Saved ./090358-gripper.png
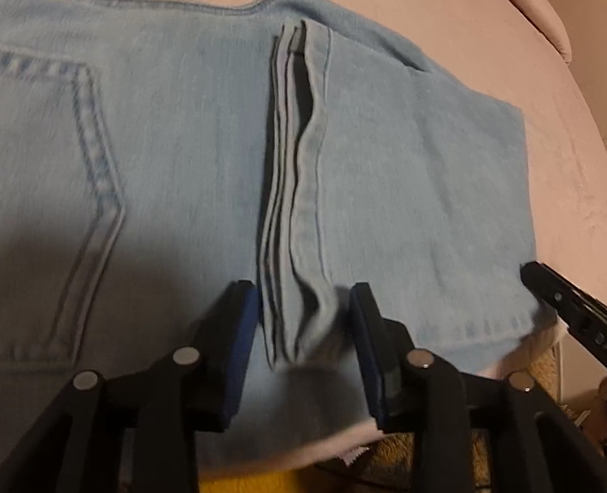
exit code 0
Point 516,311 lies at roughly 19 centimeters from the camera.
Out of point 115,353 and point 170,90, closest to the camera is point 115,353.
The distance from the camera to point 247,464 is 10 centimeters.
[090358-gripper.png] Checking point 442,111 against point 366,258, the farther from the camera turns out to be point 442,111.
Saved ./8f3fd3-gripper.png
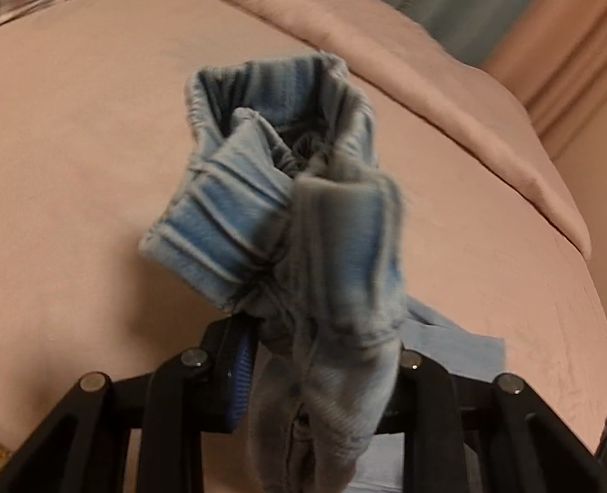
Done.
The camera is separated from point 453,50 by 122 centimeters.
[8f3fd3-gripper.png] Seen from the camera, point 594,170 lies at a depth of 125 centimeters.
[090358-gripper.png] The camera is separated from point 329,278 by 12 centimeters.
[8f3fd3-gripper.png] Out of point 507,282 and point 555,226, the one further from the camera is point 555,226.
